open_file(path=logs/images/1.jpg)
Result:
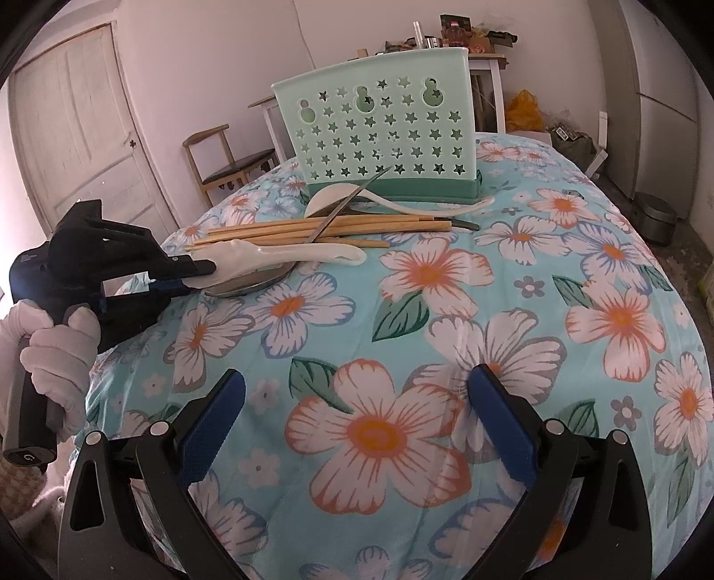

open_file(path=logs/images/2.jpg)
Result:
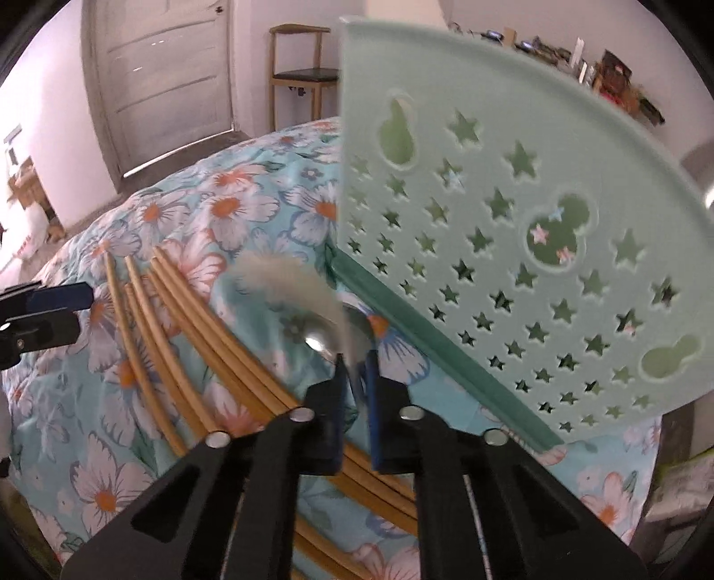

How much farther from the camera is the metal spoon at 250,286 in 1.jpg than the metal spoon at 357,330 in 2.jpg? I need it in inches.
1.9 inches

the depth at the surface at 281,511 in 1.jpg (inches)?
~2.9 inches

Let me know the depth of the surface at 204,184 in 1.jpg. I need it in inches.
~52.4 inches

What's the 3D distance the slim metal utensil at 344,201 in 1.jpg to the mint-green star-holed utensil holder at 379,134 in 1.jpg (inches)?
~2.9 inches

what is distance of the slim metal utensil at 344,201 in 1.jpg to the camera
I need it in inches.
~8.5 inches

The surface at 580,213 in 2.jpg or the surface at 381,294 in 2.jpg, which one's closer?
The surface at 580,213 in 2.jpg

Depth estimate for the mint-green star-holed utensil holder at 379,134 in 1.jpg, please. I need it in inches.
~8.4 inches

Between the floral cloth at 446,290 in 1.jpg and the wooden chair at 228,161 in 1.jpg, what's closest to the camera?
The floral cloth

